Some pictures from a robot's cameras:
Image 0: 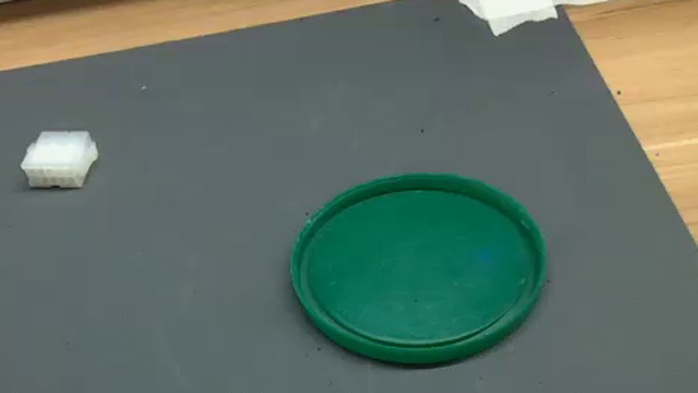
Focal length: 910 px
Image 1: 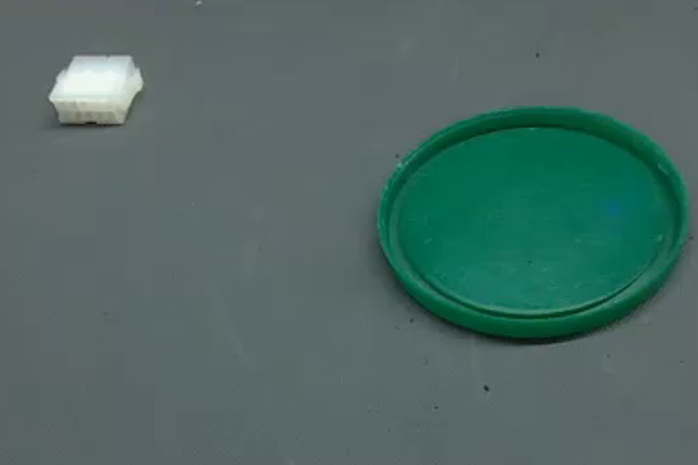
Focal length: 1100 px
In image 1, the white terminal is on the left.
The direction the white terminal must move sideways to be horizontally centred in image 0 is right.
